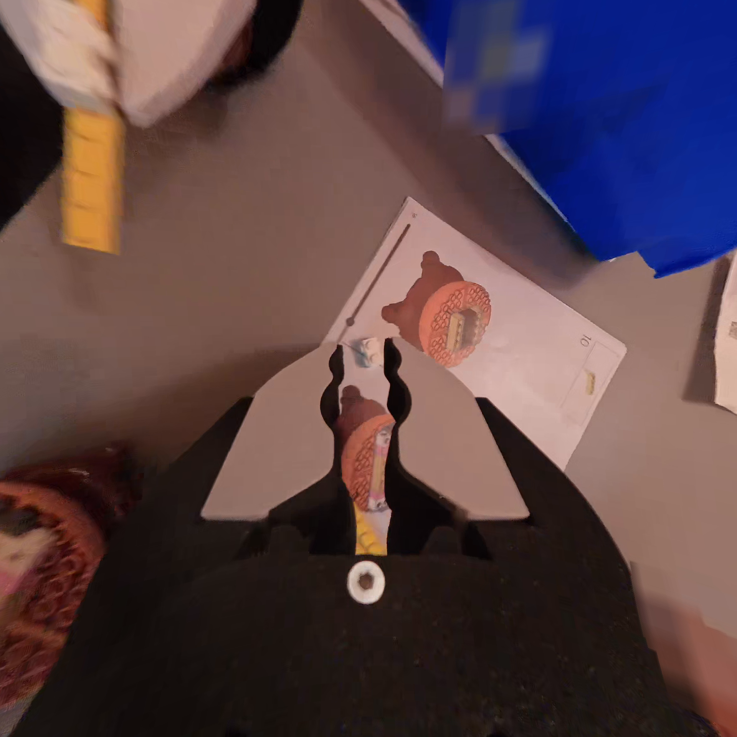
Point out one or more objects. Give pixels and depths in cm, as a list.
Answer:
- booklet [518,379]: 19.8 cm

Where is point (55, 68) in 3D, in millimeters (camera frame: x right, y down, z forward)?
(-67, -64, 66)

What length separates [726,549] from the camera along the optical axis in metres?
0.22

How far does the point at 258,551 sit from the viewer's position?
6.3cm

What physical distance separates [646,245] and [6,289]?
0.34m

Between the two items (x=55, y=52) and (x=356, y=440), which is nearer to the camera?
(x=55, y=52)

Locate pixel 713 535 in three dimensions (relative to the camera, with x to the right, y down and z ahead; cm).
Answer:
(24.2, 11.7, 21.8)

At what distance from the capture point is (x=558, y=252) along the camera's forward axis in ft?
0.67

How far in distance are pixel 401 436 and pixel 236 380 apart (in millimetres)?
124

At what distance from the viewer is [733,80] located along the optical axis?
0.11 meters

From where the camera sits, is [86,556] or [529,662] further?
[86,556]

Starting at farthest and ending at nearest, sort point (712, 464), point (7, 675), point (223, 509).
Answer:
point (712, 464) → point (7, 675) → point (223, 509)

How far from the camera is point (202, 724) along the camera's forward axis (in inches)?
1.45

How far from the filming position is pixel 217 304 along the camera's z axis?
0.564ft

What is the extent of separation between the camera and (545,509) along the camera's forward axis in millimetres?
64

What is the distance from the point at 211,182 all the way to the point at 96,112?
10.9 centimetres

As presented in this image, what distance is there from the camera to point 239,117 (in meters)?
0.18

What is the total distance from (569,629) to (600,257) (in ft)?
0.72
